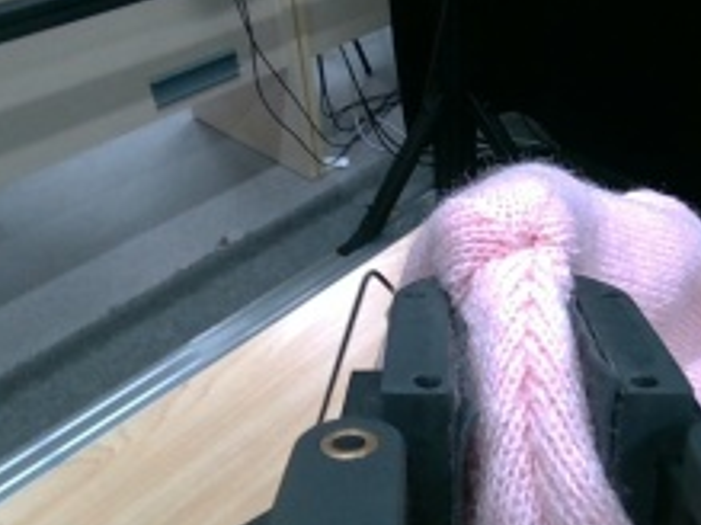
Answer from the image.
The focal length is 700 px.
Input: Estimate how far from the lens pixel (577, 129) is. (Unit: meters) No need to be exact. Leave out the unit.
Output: 1.6
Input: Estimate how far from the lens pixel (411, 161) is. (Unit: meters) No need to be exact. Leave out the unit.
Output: 1.6
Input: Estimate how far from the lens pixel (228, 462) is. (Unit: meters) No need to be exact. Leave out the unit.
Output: 0.5
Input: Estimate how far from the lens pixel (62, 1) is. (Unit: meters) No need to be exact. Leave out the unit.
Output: 1.0
